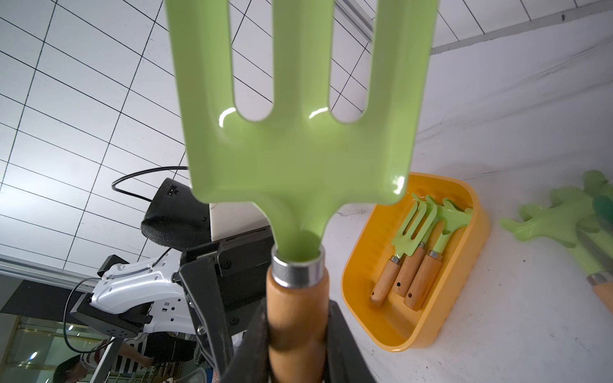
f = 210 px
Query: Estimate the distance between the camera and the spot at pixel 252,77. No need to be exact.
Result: Roughly 592 mm
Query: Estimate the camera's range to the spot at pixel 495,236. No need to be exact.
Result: Roughly 294 mm
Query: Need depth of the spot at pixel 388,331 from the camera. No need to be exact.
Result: Roughly 334 mm
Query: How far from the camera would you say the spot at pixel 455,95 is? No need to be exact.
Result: Roughly 447 mm
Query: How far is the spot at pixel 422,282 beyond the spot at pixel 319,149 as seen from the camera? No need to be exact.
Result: Roughly 262 mm
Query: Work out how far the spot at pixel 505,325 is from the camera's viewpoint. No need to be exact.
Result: Roughly 252 mm
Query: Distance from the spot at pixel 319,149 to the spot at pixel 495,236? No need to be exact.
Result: Roughly 356 mm
